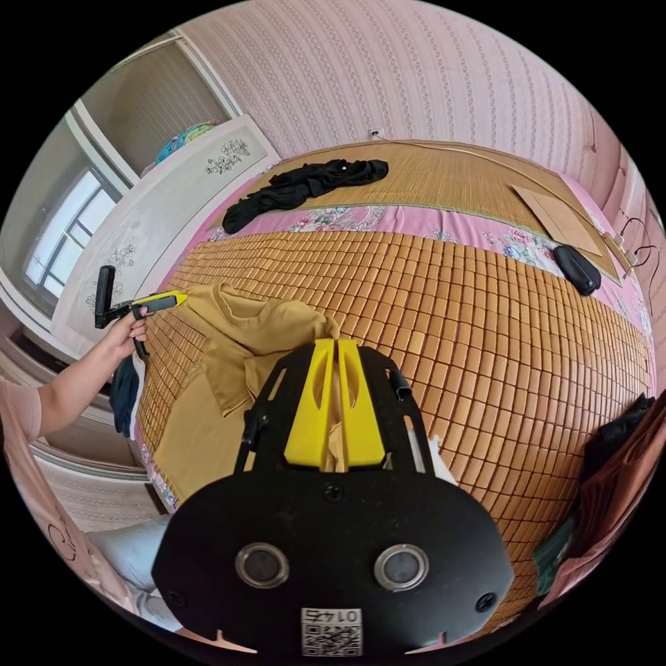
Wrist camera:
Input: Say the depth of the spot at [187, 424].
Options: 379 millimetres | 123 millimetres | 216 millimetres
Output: 379 millimetres
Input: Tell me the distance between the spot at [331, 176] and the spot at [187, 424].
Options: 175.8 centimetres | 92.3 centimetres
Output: 92.3 centimetres
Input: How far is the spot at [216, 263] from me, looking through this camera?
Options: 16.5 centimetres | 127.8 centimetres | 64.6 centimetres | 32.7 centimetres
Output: 64.6 centimetres
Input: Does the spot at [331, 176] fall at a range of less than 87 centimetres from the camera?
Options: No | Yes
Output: Yes
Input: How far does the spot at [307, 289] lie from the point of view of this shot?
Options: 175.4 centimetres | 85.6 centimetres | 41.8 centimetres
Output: 41.8 centimetres
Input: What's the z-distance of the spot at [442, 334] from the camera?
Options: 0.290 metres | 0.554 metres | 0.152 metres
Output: 0.290 metres
